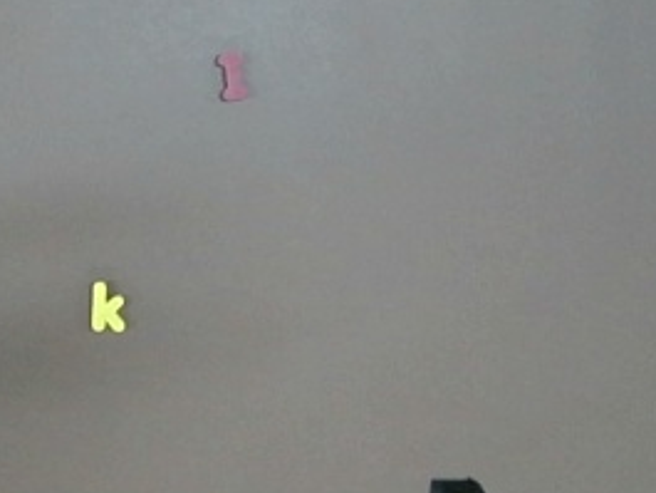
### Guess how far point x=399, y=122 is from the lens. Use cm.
Looks like 66.8 centimetres.

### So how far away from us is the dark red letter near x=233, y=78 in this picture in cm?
Around 63.5 centimetres.

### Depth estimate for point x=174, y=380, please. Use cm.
Estimated at 66.4 centimetres.

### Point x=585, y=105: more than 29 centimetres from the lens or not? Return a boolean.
true

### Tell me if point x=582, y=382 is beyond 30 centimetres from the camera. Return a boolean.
true

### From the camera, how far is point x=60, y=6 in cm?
60.4 centimetres from the camera.

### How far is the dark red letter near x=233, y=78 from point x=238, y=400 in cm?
Close to 22.3 centimetres.

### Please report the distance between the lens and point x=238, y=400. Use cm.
Point x=238, y=400 sits about 67.7 centimetres away.

